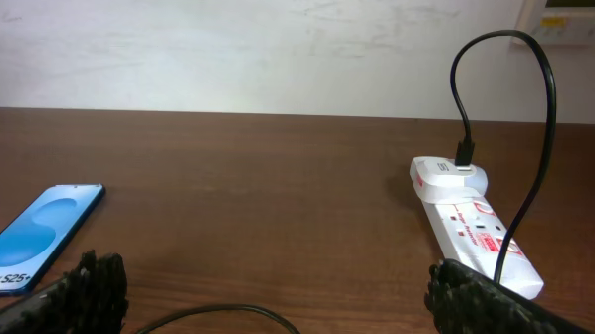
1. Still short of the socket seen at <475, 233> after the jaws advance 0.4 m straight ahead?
no
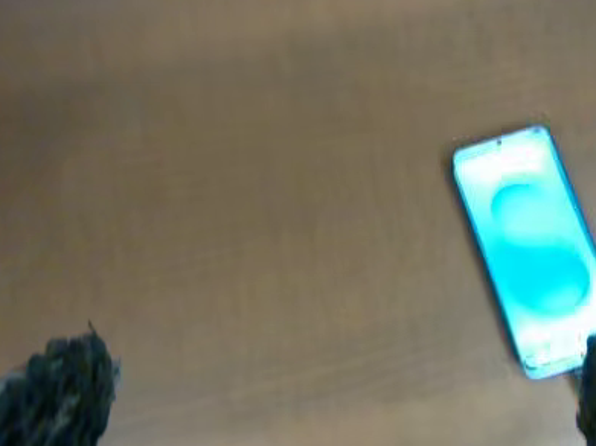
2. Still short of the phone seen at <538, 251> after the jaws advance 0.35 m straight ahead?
no
